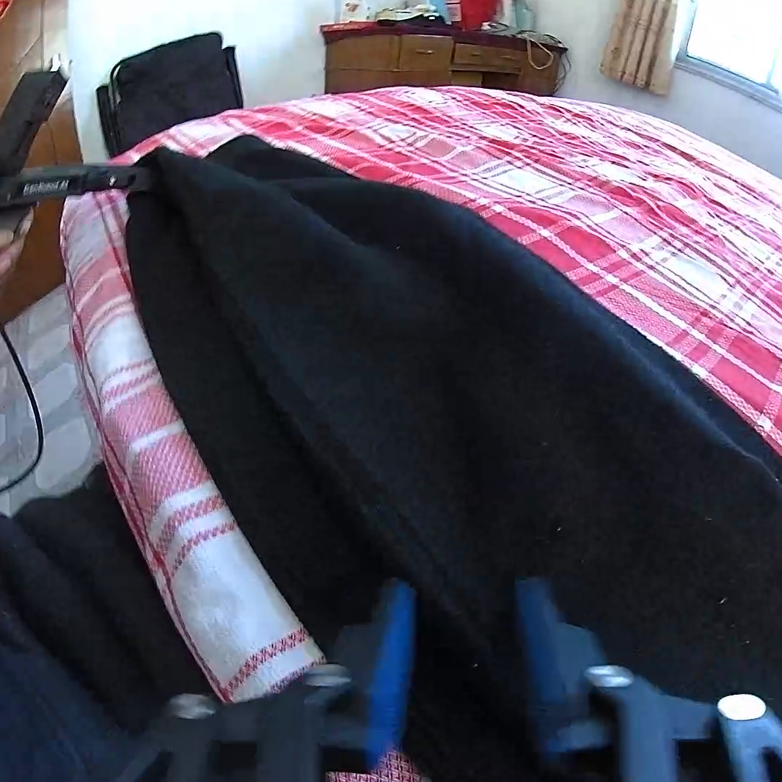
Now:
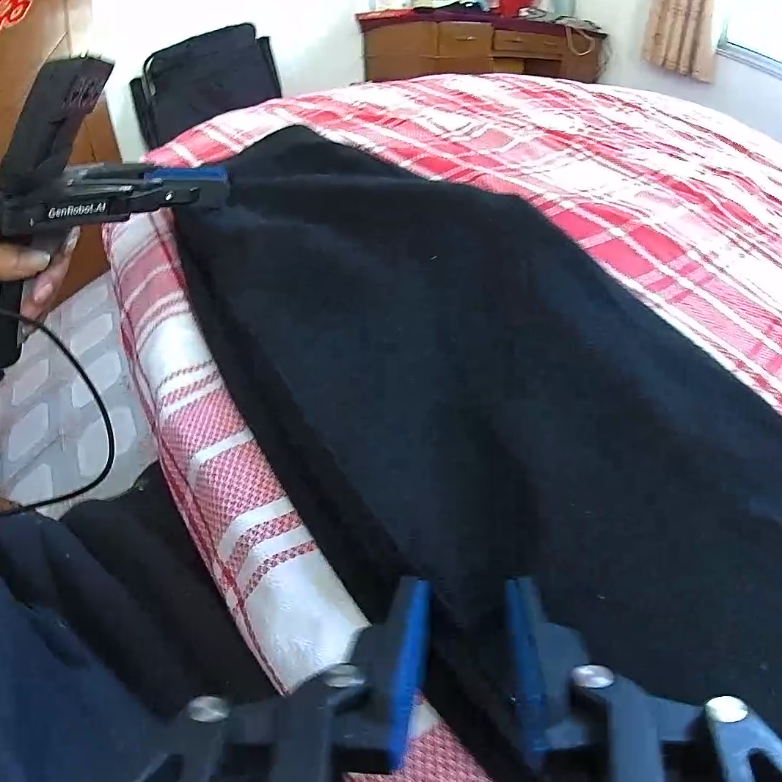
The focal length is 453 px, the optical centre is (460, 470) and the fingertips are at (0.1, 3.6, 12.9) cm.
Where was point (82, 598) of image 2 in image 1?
[27, 589]
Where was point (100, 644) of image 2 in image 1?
[43, 632]
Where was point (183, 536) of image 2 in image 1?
[120, 524]
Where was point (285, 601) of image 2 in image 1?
[206, 578]
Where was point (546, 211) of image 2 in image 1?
[480, 214]
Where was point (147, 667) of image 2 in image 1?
[84, 651]
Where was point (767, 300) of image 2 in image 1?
[697, 294]
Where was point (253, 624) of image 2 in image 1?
[178, 602]
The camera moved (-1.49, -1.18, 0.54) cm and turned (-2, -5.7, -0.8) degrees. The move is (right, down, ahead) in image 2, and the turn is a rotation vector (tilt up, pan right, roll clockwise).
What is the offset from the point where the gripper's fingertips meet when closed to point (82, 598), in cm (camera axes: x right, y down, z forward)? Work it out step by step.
Same point in image 1: (27, 589)
Lens distortion: significant, but it mostly cancels in the depth
With the camera's turn undone = (27, 589) rotated by (2, 5.7, 0.8) degrees = (108, 558)
Disparity in y = 558 - 598 = -40 px
Pixels from centre = 558 - 470 = 88 px
Depth = (focal length · move down - pixels from centre · move ahead) / disparity = (453 · (-1.18) - 88 · 0.54) / (-40) = (-534.54 - 47.52) / (-40) = -582.06 / (-40) = 14.6 cm
Right of the camera ≈ -17.3 cm
Down from the camera ≈ 5.9 cm
From the fingertips = (right, down, depth) - fingertips = (-17.3, 5.9, 14.6) - (0.1, 3.6, 12.9) = (-17.4, 2.3, 1.7) cm
Is that point where the fingertips would close? no
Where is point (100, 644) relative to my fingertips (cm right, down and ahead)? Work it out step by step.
Same point in image 1: (43, 632)
Lens distortion: significant, but it mostly cancels in the depth
With the camera's turn undone = (43, 632) rotated by (2, 5.7, 0.8) degrees = (122, 597)
Disparity in y = 597 - 644 = -47 px
Pixels from centre = 597 - 470 = 127 px
Depth = (focal length · move down - pixels from centre · move ahead) / disparity = (453 · (-1.18) - 127 · 0.54) / (-47) = (-534.54 - 68.58) / (-47) = -603.12 / (-47) = 12.8 cm
Right of the camera ≈ -14.5 cm
Down from the camera ≈ 7.0 cm
From the fingertips = (right, down, depth) - fingertips = (-14.5, 7.0, 12.8) - (0.1, 3.6, 12.9) = (-14.6, 3.4, -0.1) cm
Is that point where the fingertips would close? no
